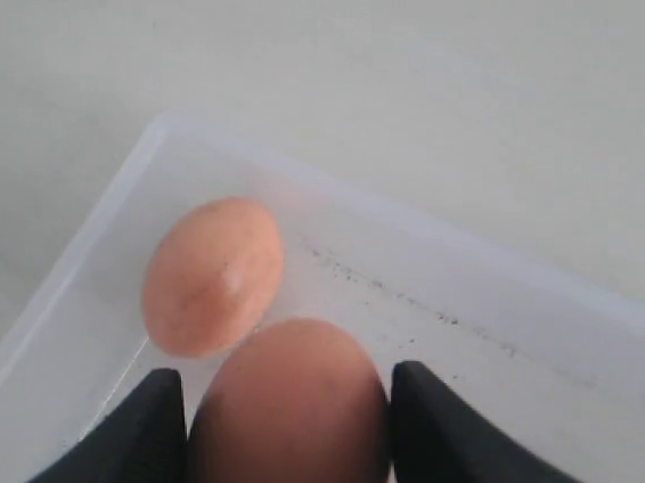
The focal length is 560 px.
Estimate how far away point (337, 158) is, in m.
0.238
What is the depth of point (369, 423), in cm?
10.7
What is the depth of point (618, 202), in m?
0.206
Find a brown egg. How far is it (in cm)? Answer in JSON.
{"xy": [288, 461], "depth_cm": 9.9}
